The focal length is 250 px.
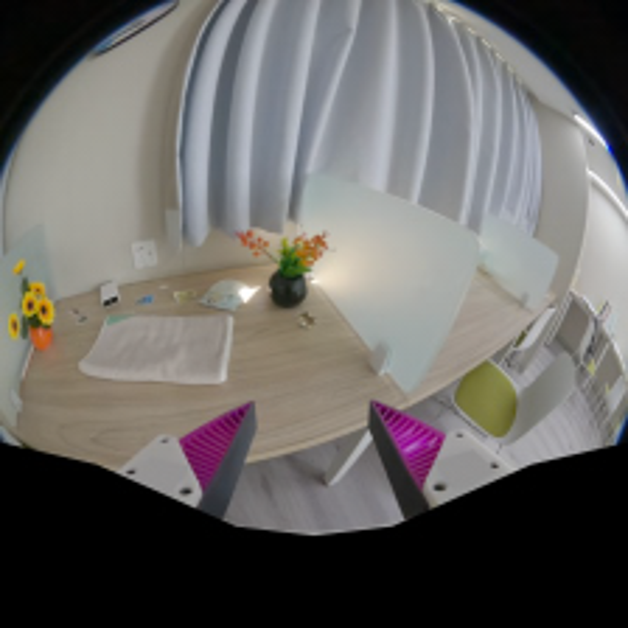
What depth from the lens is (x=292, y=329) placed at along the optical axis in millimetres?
579

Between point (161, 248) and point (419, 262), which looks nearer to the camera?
point (419, 262)

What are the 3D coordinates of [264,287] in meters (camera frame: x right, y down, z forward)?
(-0.147, -0.077, 0.718)

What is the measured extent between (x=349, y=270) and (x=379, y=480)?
1094 millimetres

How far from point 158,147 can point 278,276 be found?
53.9 centimetres

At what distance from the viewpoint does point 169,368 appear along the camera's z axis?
394 mm

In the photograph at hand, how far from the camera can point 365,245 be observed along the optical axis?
0.49 m

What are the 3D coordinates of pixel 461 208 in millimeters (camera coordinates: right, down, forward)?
(639, -454, 856)

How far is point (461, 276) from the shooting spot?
296 millimetres

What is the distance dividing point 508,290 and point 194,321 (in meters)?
1.44

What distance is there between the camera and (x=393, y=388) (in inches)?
18.34

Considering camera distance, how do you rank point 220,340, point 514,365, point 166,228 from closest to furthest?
1. point 220,340
2. point 166,228
3. point 514,365

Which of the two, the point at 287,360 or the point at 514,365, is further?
the point at 514,365

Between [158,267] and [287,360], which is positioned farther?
[158,267]

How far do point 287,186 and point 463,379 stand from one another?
111.8 centimetres

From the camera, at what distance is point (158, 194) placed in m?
0.55

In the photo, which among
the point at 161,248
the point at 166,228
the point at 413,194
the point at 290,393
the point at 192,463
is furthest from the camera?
the point at 413,194

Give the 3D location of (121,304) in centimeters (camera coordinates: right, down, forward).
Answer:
(-57.0, -2.7, 55.7)

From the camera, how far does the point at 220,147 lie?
499 millimetres

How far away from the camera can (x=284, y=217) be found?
642 millimetres

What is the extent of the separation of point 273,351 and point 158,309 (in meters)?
0.35

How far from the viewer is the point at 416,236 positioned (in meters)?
0.36

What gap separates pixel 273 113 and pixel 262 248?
387 millimetres
